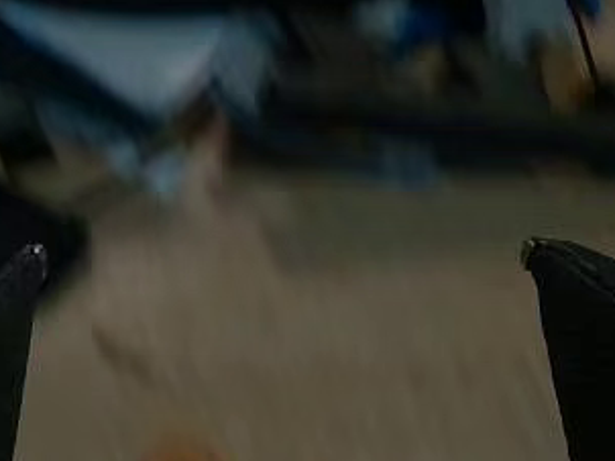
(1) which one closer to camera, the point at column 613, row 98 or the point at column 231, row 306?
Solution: point at column 231, row 306
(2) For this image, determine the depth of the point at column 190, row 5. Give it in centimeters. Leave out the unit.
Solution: 27
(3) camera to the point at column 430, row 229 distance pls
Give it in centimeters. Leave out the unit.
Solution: 25
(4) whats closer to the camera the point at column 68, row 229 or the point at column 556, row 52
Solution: point at column 68, row 229
